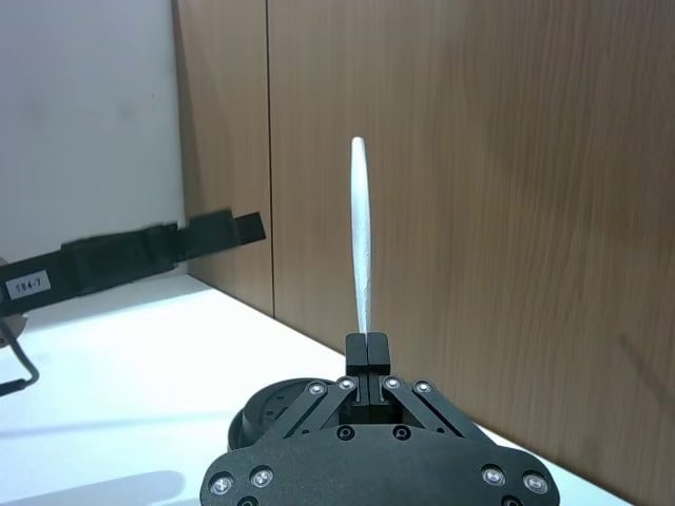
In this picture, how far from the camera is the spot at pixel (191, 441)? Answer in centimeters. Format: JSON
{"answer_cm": 37.6}

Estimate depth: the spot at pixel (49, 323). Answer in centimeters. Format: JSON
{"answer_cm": 63.5}

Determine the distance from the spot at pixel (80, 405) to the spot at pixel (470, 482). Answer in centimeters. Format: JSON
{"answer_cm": 45.2}

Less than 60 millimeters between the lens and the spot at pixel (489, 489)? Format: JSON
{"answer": false}

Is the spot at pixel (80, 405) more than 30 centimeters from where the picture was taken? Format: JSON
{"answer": true}

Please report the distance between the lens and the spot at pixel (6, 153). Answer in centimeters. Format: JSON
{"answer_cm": 68.1}

